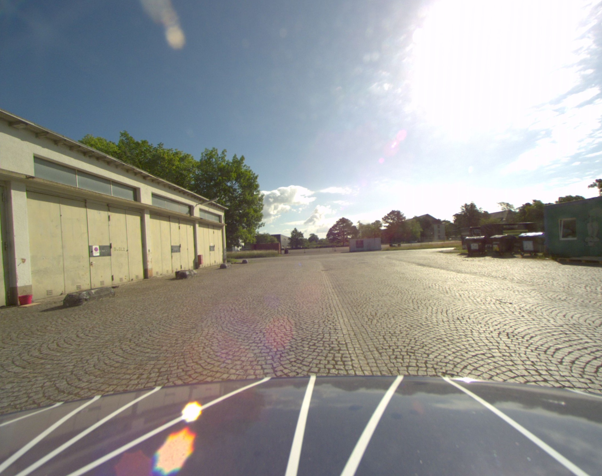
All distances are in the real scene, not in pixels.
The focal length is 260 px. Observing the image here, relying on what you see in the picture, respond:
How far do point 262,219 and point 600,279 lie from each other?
99.1ft

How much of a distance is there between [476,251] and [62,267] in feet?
78.9

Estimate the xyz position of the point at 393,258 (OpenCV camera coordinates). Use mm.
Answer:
(8569, 1879, 23343)

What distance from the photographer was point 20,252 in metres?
8.29

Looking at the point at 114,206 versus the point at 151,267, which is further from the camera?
the point at 151,267

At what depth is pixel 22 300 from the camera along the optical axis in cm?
820

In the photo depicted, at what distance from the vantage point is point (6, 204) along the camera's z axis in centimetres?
814

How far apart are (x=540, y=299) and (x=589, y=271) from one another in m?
6.08

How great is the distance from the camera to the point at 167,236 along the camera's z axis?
16.4 metres

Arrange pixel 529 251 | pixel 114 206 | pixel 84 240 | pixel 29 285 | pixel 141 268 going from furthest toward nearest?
pixel 529 251 → pixel 141 268 → pixel 114 206 → pixel 84 240 → pixel 29 285

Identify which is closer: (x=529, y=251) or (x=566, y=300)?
(x=566, y=300)

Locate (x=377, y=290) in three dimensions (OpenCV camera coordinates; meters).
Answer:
(2.65, 1.80, 8.70)

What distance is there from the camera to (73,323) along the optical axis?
6.32 meters

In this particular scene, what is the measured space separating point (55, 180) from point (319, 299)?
1026cm

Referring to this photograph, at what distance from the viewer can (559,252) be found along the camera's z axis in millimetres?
13584

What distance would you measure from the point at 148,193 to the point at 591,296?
1832cm

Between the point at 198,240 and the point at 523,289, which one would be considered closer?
the point at 523,289

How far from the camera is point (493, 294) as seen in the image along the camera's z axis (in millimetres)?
6973

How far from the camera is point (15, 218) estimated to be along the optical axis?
8242 mm

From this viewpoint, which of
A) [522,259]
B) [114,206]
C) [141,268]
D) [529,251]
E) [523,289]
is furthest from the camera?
[529,251]

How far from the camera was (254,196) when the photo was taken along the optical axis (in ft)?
101

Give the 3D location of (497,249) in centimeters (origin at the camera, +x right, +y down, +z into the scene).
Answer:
(1385, 78, 1742)

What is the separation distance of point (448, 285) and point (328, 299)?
4243 millimetres
